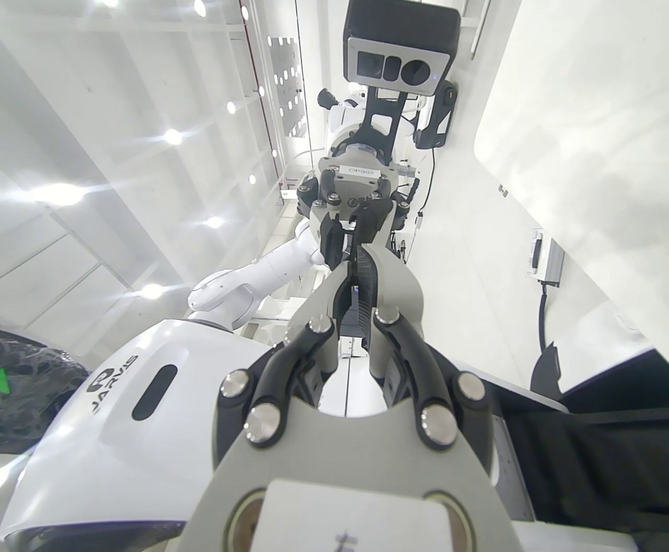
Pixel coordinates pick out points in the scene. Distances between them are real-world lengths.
Next, the distance between the spot at 337,264 and the spot at 458,70.
Looks like 333.1 cm.

So how far away from us is the spot at 337,264 in this picture?
About 14.6 cm from the camera.

the depth at the spot at 231,234?
It's 591.4 cm away.

Which is nearer to us in this shot, the spot at 434,373 or the spot at 214,321?
It's the spot at 434,373.

